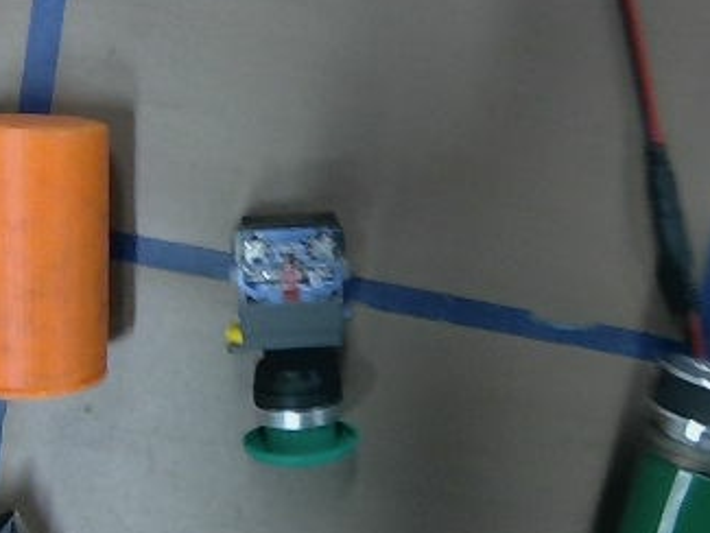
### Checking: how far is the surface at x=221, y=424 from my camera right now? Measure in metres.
Somewhere near 0.359 metres.

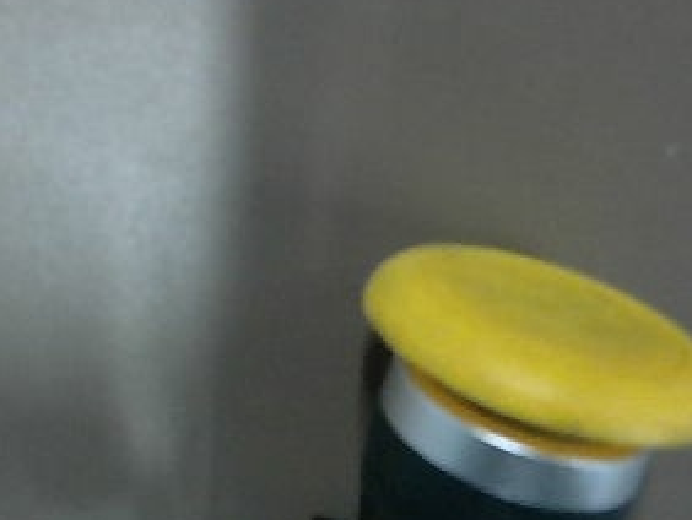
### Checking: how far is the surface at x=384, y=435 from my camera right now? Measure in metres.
Somewhere near 0.126 metres.

